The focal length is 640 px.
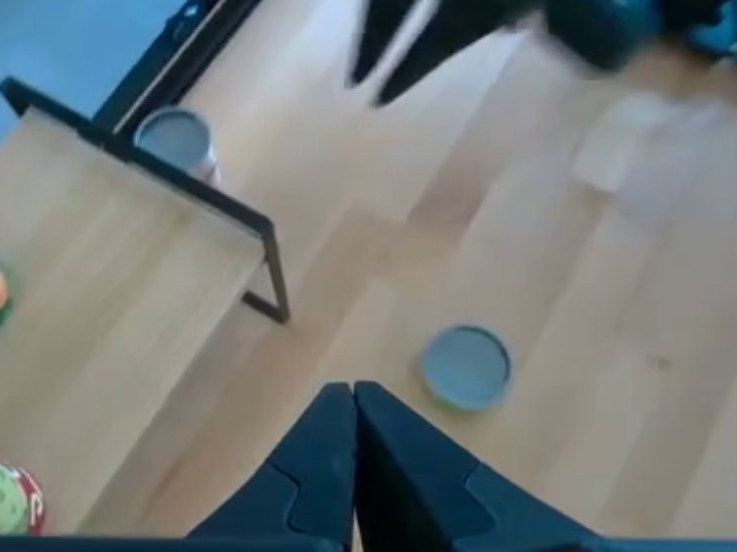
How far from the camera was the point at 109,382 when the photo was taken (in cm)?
34.7

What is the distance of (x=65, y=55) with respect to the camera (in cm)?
165.4

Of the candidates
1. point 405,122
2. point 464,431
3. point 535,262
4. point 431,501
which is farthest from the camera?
point 405,122

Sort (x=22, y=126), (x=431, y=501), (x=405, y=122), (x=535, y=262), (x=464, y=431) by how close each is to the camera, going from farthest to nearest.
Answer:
(x=405, y=122), (x=535, y=262), (x=464, y=431), (x=22, y=126), (x=431, y=501)

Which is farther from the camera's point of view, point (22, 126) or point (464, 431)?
point (464, 431)

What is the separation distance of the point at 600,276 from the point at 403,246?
0.16m

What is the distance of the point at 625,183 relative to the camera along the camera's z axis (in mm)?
591

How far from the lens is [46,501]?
0.32 m

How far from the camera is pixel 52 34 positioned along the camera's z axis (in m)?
1.68

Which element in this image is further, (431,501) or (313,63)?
(313,63)

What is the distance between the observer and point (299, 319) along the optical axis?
1.717 ft

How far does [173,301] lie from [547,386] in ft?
0.99

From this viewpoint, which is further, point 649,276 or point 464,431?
point 649,276

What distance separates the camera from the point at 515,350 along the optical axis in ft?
1.72

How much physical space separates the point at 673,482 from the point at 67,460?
1.399 ft

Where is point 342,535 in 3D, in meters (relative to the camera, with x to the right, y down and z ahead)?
(-0.003, 0.025, 0.060)

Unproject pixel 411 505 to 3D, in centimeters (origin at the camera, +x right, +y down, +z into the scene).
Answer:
(0.4, 2.5, 6.9)

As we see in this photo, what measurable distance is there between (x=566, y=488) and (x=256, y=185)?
1.158ft

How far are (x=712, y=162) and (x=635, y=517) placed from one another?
320 mm

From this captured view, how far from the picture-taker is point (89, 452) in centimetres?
33.1

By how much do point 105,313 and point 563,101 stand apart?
18.13 inches

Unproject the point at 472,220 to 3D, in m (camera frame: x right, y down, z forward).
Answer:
(0.087, -0.047, 0.567)

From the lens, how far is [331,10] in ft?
2.12
